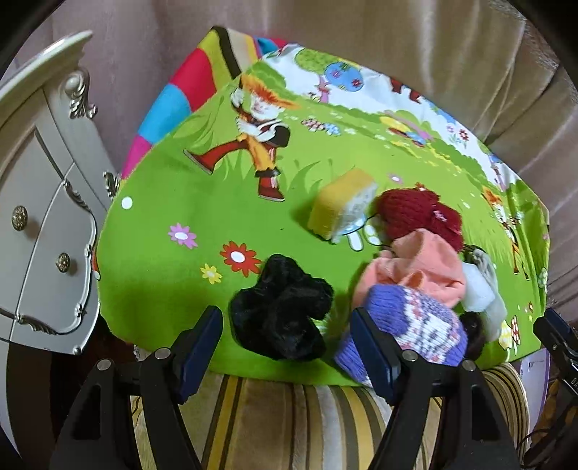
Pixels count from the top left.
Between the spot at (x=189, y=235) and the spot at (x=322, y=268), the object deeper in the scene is the spot at (x=322, y=268).
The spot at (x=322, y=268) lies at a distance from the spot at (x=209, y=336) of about 4.8 inches.
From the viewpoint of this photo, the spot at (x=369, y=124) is 13.9 inches away.
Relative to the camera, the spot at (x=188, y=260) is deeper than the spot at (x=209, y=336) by 2.4 inches.
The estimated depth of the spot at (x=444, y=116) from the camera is 16.6 inches.
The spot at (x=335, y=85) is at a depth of 16.3 inches.
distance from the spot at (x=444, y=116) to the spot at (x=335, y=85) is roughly 13.0 inches
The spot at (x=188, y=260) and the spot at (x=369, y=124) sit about 15.4 inches from each other.
